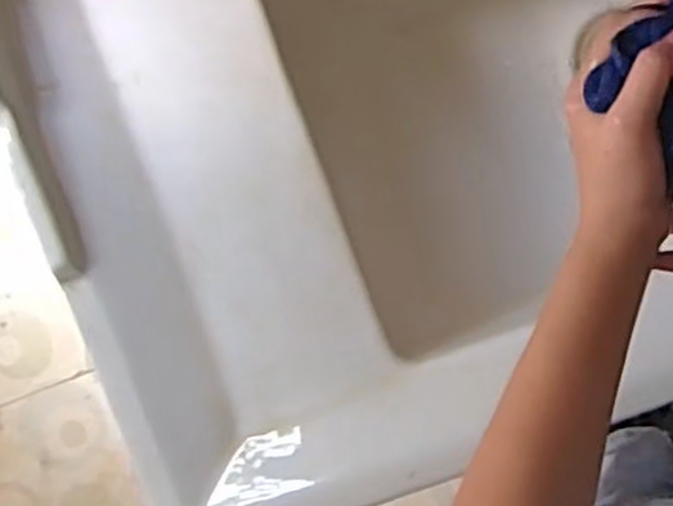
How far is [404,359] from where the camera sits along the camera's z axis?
1.839 feet

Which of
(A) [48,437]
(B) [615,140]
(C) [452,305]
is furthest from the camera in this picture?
(A) [48,437]

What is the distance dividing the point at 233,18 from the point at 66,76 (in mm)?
114

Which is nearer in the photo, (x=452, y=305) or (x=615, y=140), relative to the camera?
(x=615, y=140)

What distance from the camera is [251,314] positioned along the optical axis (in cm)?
58.4

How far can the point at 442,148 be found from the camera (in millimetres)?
609

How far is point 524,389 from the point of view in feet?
1.279

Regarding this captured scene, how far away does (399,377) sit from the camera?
559 mm

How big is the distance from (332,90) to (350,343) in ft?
0.552

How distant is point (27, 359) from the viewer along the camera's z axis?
148.6 cm

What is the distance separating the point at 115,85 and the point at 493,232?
266mm

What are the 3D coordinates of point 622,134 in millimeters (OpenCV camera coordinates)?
(130, -54, 384)

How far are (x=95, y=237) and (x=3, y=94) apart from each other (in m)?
0.101

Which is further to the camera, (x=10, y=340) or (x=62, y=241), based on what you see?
(x=10, y=340)

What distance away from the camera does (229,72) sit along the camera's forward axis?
590mm

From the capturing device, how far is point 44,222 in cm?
58.9

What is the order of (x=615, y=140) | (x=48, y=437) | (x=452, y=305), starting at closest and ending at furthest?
(x=615, y=140) < (x=452, y=305) < (x=48, y=437)

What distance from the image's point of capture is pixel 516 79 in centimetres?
62.4

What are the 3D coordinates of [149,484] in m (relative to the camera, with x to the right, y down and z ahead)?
(-0.118, 0.150, 0.581)

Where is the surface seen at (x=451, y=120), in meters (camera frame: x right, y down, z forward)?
(0.082, -0.093, 0.615)

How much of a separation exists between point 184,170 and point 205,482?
202mm

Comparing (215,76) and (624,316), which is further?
(215,76)

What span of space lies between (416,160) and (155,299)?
19.6 centimetres
